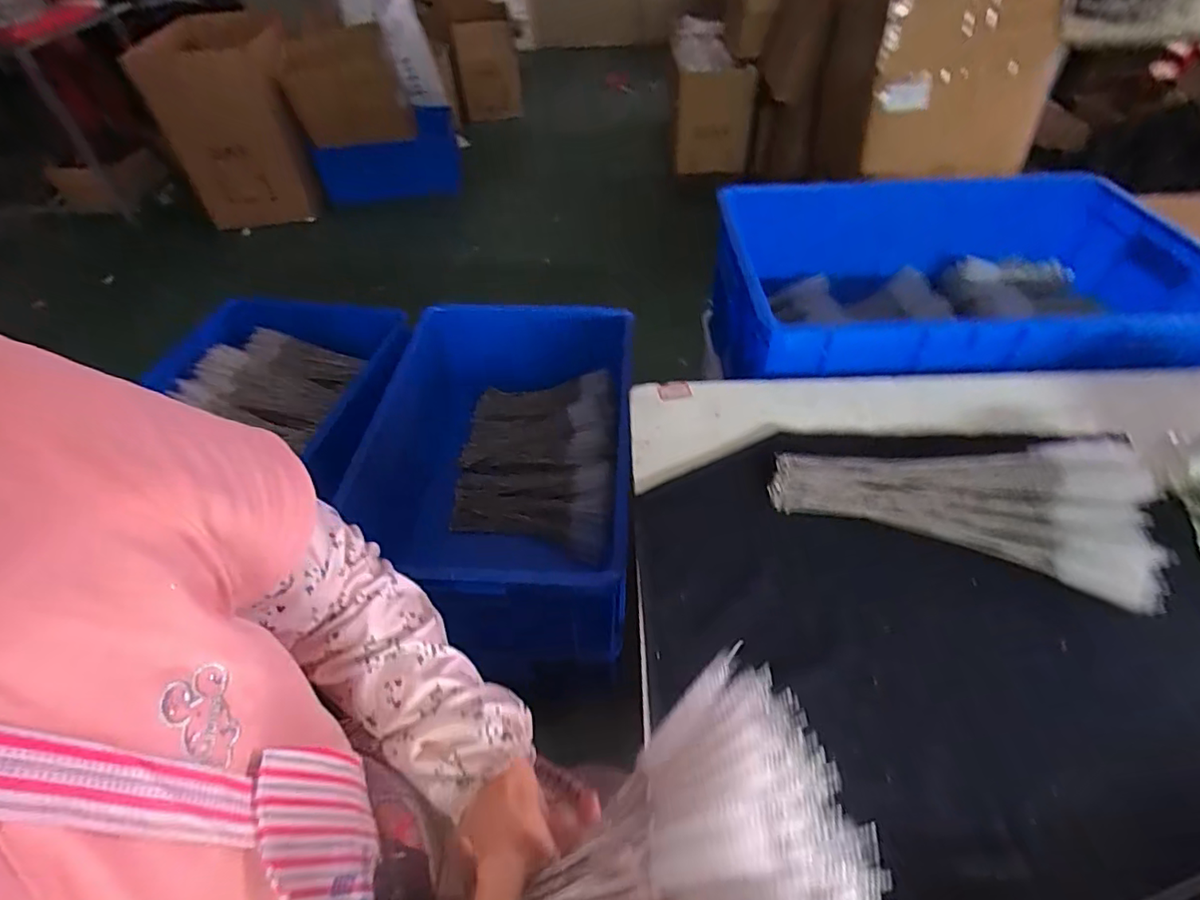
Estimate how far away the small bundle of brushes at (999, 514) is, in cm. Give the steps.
Opposite edges: (775, 456), (1167, 568)
Actual span ≈ 36.2 cm
Span in pixels = √((1167 − 775)² + (568 − 456)²) = 408 px
Focal length ≈ 560 px
Depth = focal length × actual span ÷ span in pixels = 560 × 36.2 ÷ 408 = 49.7 cm
